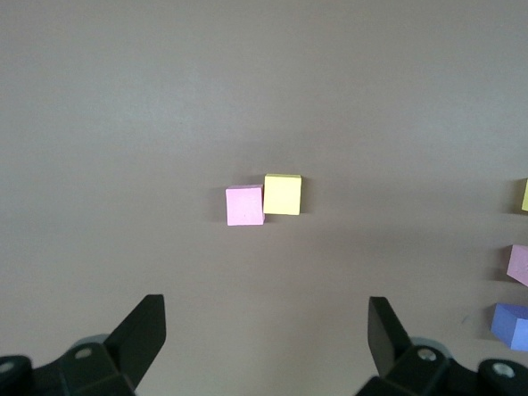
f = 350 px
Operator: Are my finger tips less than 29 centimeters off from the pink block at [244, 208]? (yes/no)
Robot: No.
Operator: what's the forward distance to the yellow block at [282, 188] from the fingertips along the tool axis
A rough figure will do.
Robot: Roughly 0.41 meters.
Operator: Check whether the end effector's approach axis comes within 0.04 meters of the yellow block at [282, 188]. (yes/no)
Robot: Yes.
